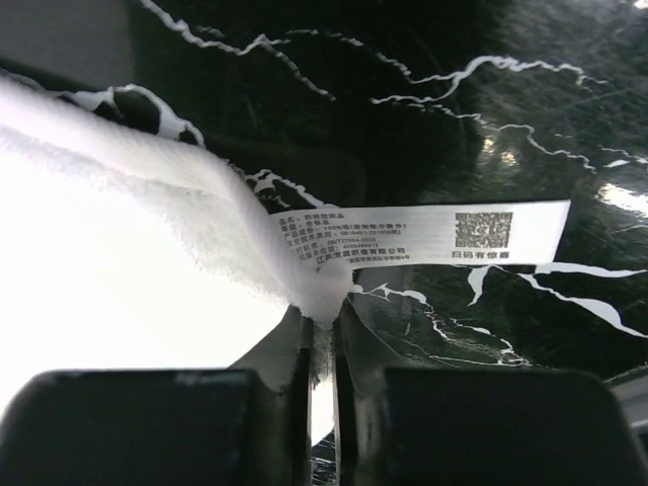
Prompt: Identify the one closer to the camera: the printed label at [518, 233] or the towel at [145, 260].
1. the printed label
2. the towel
Response: 1

Prompt: Give me a length estimate for the printed label at [518, 233].
1. 3.2 inches
2. 5.1 inches
Response: 1

